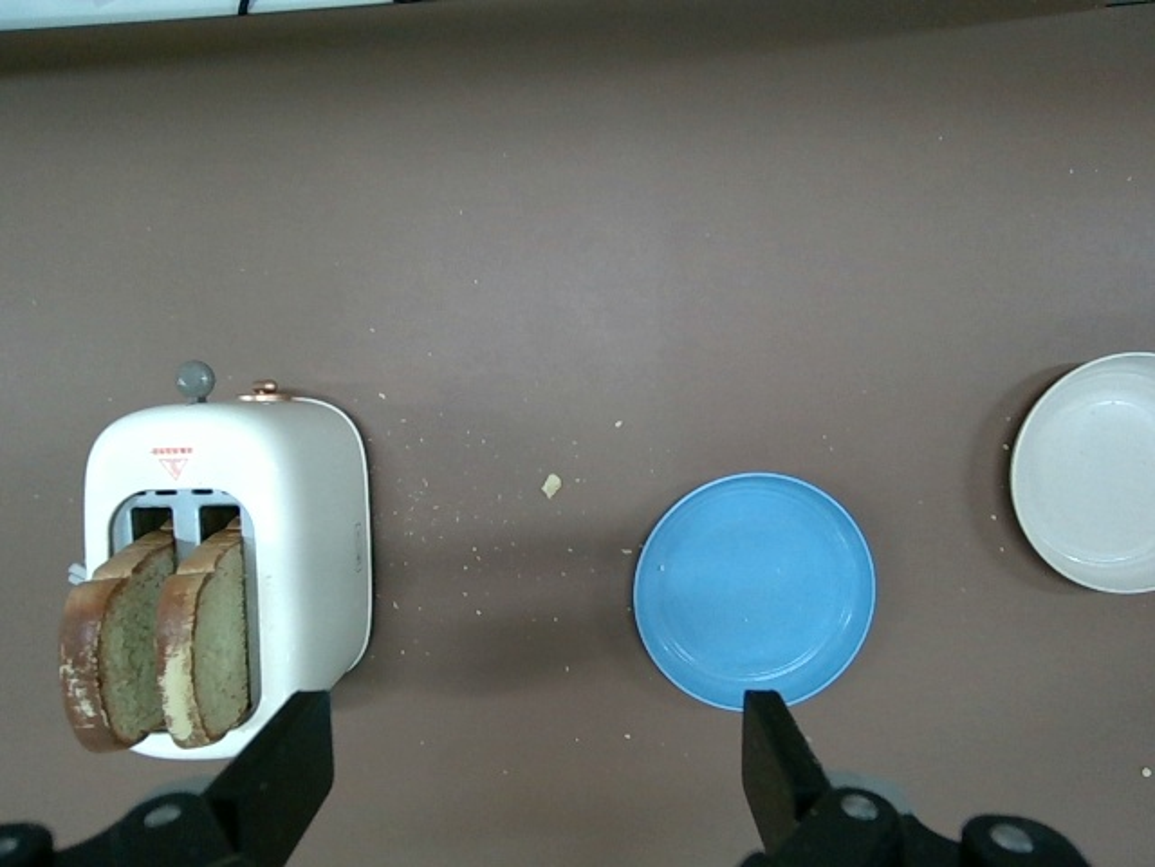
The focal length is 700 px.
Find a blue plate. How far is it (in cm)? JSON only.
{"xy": [755, 569], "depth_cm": 58.3}
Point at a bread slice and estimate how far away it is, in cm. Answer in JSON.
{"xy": [110, 609], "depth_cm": 36.5}
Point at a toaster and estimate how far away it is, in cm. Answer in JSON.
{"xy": [271, 459], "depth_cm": 42.4}
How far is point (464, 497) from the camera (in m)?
0.582
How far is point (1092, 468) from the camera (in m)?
0.578
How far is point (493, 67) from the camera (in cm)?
56.1
